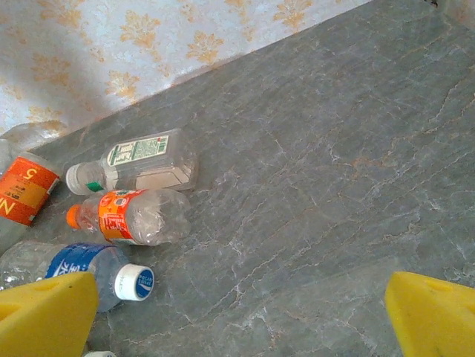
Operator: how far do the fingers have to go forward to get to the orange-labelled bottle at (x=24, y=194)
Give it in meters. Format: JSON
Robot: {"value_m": 0.253}
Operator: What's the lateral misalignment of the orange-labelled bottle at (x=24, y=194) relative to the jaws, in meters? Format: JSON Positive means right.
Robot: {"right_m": -0.279}
